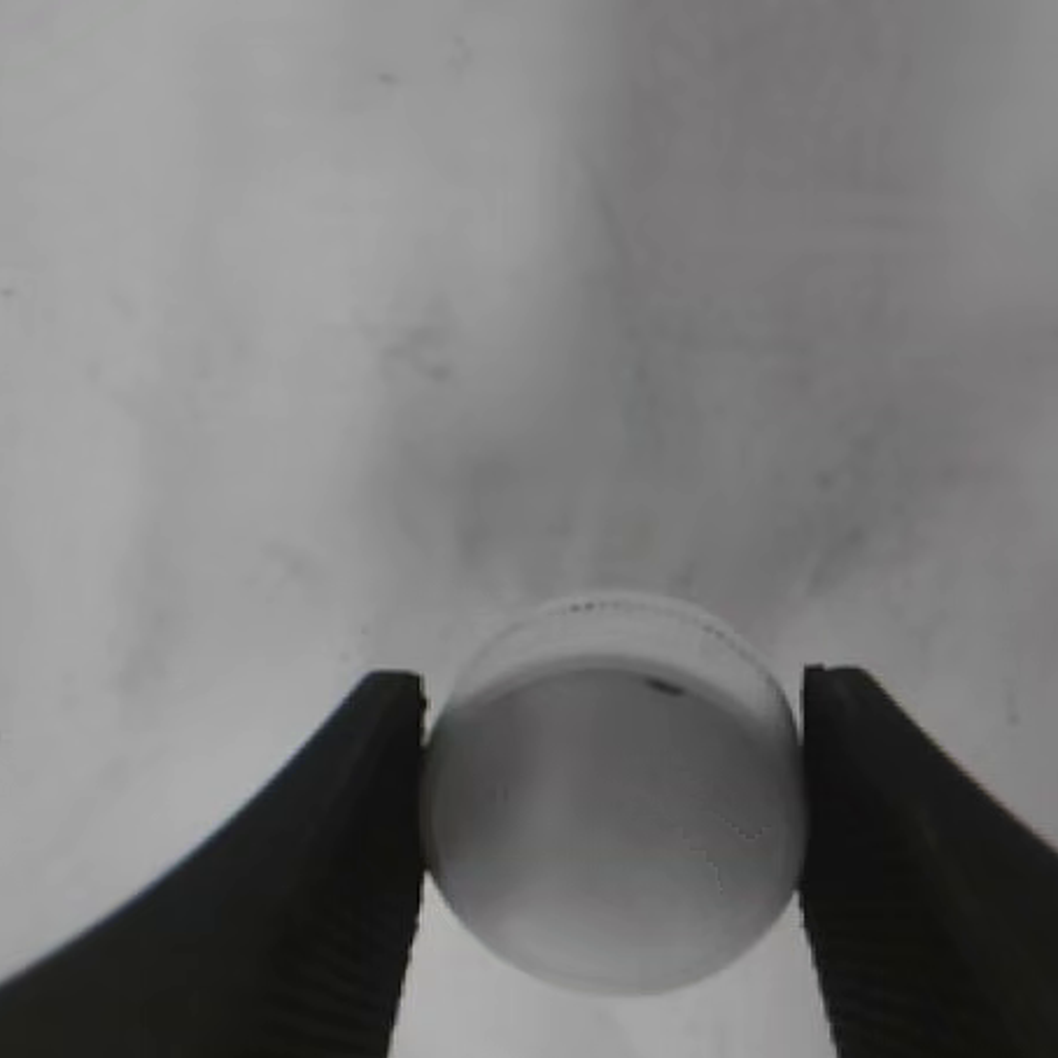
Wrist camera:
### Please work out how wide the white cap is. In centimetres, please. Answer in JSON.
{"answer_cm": 3.6}

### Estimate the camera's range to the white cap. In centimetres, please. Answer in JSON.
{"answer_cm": 10.7}

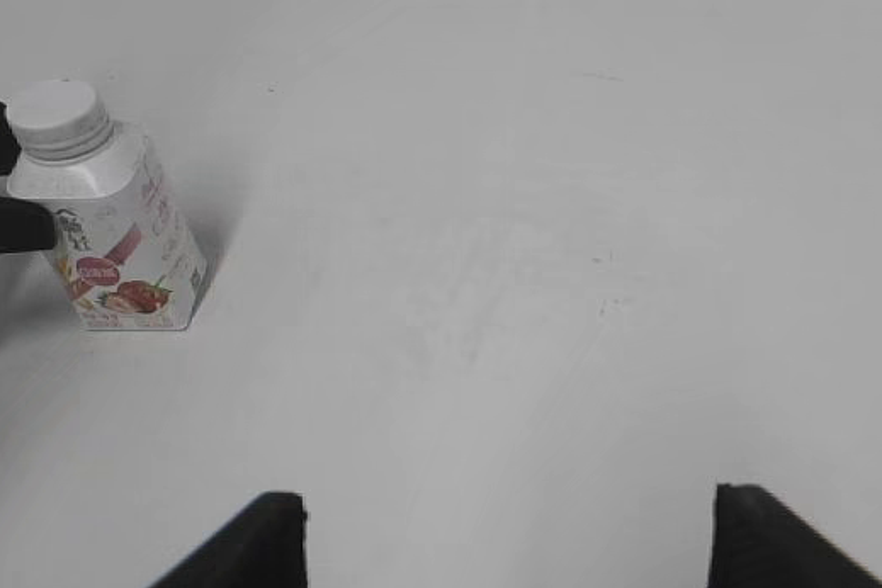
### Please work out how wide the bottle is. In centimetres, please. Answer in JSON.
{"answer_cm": 5.6}

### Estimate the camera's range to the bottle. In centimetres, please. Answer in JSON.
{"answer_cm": 39.0}

